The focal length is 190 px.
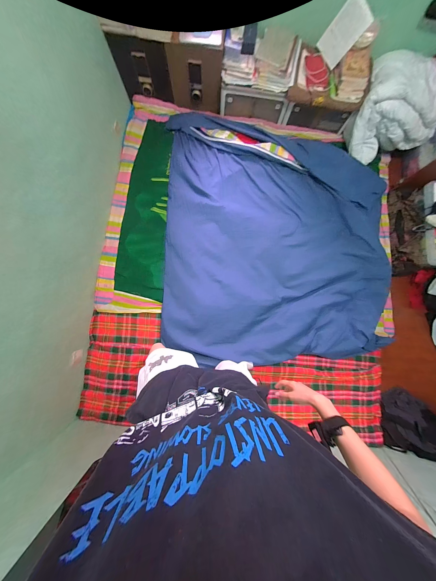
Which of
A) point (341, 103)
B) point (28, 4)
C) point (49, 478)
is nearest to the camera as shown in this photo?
point (28, 4)

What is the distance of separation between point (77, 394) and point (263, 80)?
7.951 ft

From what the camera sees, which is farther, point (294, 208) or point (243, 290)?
point (294, 208)

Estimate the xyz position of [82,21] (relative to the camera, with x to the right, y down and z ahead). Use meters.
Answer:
(-0.706, -1.403, 0.996)

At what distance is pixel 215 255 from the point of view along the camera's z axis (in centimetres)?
137.6

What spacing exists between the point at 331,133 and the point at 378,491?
81.55 inches

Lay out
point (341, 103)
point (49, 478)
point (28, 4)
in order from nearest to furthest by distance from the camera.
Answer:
point (28, 4), point (49, 478), point (341, 103)

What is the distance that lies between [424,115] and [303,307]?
4.603ft

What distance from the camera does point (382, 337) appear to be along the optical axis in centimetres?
140.7

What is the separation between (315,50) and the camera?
4.080 feet

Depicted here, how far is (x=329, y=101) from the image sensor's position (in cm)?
132.6

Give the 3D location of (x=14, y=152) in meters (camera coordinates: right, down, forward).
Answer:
(-0.871, -0.594, 0.820)

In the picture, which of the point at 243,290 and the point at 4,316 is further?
the point at 243,290

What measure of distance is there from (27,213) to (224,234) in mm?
1062

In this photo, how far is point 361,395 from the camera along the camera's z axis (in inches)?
54.39

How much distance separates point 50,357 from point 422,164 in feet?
9.119

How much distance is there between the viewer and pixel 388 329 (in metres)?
1.459

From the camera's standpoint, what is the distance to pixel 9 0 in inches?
28.69

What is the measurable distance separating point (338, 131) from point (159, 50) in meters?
1.364

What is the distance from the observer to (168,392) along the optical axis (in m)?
0.504

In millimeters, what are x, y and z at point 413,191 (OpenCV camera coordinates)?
(1450, -734, 1417)

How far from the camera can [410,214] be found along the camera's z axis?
1.440 metres
